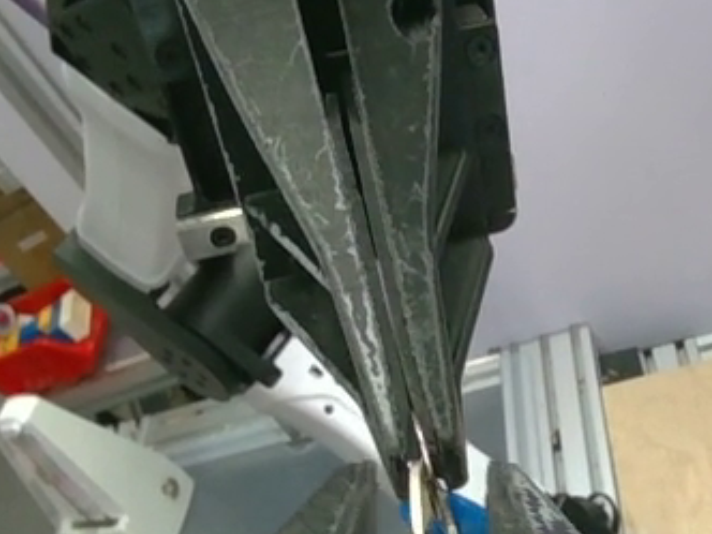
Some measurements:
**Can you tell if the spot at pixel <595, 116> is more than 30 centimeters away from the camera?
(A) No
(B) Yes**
B

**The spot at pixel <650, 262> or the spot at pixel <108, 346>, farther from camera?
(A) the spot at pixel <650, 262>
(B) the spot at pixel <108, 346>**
B

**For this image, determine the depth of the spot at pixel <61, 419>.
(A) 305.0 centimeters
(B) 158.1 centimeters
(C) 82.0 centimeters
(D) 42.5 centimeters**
C

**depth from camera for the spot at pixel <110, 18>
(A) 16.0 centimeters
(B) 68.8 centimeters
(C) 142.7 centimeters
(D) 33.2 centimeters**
D

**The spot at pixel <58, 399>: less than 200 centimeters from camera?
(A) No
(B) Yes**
B

